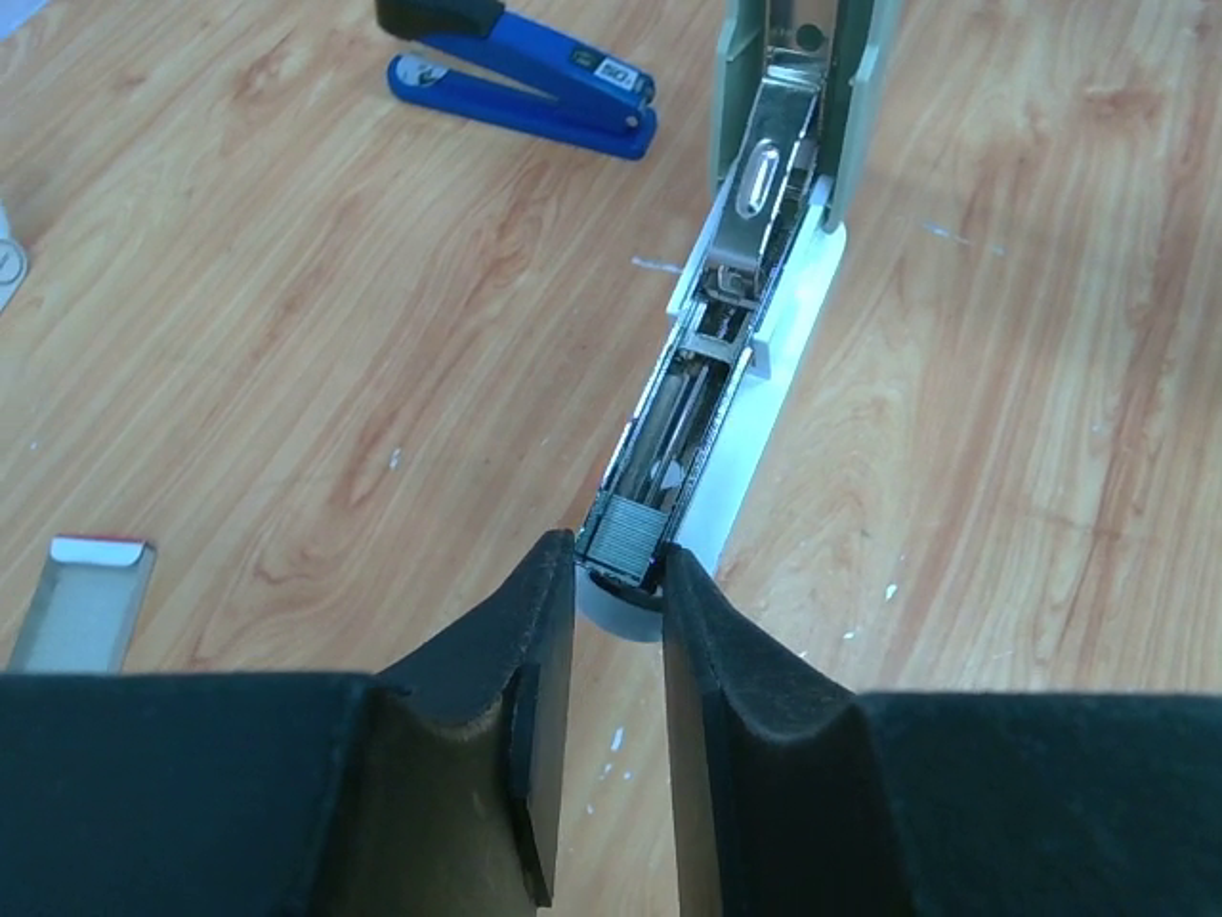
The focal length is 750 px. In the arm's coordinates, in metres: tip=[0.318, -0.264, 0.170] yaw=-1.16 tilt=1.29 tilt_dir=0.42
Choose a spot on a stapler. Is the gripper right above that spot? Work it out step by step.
Stapler: pixel (799, 62)
Going straight down, the gripper lands at: (619, 558)
Gap right in the image ≈ 0.035 m
Gap up in the image ≈ 0.088 m
Image right, in the arm's axes = (cos(yaw), sin(yaw)) = (cos(-1.16), sin(-1.16)) = (0.399, -0.917)
Image up, in the arm's axes = (-sin(yaw), cos(yaw)) = (0.917, 0.399)
Move = gap right × image right + gap up × image up = 0.035 × (0.399, -0.917) + 0.088 × (0.917, 0.399) = (0.095, 0.003) m
New position = tip + move = (0.318, -0.264) + (0.095, 0.003) = (0.413, -0.261) m
Length of the move = √(0.095² + 0.003²) = 0.095 m
Lined up (within 0.02 m)? 0.095 ≥ 0.02, so no
